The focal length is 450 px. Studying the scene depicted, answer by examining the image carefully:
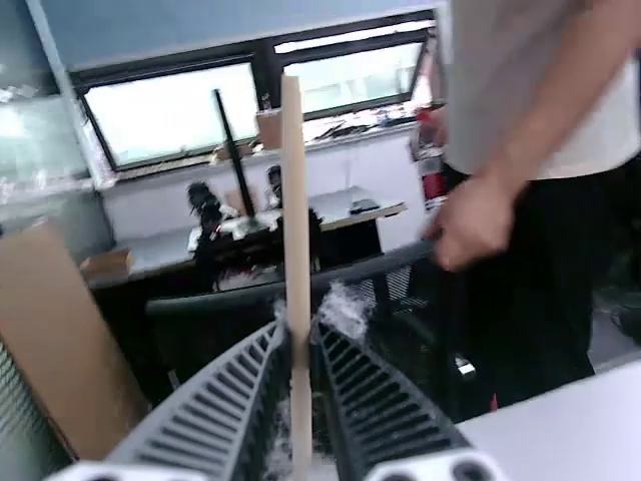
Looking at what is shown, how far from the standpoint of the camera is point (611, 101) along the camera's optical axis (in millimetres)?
605

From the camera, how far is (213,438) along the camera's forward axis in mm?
84

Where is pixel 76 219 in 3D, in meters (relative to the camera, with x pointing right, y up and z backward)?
(-0.867, 0.078, -1.610)

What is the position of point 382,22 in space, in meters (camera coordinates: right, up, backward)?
(0.290, 1.041, -2.155)

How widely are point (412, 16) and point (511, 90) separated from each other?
178.9 centimetres

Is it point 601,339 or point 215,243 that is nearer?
point 215,243

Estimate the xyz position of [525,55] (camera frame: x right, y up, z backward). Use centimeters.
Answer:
(27.2, 24.8, -60.4)

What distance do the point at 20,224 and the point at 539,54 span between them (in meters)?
1.281

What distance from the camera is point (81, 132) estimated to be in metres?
1.855

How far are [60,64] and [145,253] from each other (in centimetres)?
82.2

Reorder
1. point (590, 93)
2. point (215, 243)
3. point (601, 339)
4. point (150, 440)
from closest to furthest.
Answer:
point (150, 440), point (590, 93), point (215, 243), point (601, 339)

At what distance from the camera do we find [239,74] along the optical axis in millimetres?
2046

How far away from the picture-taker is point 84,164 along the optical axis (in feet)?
6.061

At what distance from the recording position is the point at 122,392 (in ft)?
4.567

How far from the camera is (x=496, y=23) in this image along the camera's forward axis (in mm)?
616

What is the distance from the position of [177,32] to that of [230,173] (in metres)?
0.612

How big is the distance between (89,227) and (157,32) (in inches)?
33.18

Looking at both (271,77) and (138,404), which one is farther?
(271,77)

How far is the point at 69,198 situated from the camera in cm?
160.3

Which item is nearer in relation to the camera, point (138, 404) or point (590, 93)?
point (590, 93)

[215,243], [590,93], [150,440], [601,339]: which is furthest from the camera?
[601,339]

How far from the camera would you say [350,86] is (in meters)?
2.278

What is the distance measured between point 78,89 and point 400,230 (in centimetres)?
159.9
